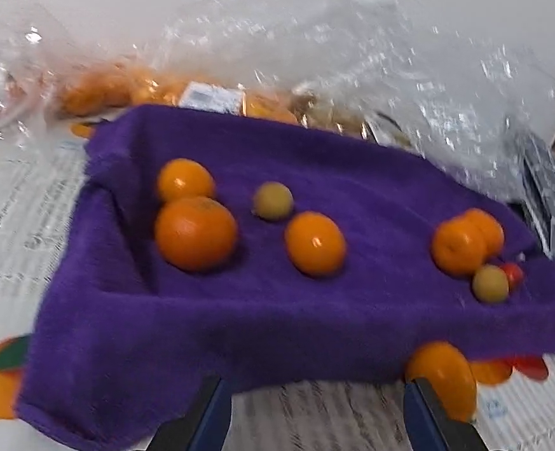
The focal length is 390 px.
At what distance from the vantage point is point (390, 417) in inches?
6.13

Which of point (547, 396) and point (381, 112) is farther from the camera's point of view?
point (381, 112)

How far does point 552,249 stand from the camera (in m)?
0.332

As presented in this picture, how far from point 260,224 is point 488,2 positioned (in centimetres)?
51.1

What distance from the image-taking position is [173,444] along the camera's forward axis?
0.248ft

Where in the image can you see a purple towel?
(299, 303)

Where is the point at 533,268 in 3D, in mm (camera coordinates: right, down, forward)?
(217, 30, 281)

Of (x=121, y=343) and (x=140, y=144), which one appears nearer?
(x=121, y=343)

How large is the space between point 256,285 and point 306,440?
0.274ft

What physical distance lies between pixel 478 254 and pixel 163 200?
0.204 metres

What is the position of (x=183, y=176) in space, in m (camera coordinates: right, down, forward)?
(-0.054, -0.029, 0.218)

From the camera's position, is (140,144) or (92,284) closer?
(92,284)

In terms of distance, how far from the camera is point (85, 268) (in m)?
0.135

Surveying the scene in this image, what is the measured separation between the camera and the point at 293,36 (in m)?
0.401

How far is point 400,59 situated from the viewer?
0.389 metres

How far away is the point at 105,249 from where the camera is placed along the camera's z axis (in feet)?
0.490

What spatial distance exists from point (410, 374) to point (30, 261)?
19.8 cm

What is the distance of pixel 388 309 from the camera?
6.27 inches
